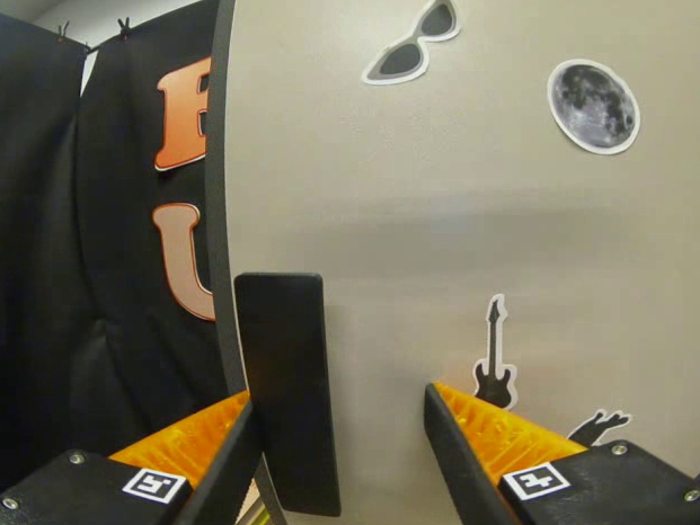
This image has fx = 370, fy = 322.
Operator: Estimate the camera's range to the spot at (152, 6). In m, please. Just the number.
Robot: 0.811
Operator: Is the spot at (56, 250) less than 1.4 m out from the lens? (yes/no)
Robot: yes
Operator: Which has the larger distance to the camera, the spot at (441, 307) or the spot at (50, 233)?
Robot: spot at (50, 233)
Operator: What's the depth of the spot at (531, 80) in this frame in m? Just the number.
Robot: 0.134
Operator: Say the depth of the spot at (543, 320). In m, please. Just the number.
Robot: 0.143
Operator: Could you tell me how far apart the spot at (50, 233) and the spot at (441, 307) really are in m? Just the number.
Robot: 0.956
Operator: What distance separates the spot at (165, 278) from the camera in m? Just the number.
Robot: 0.731
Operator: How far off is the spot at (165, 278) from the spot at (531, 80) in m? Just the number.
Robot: 0.780
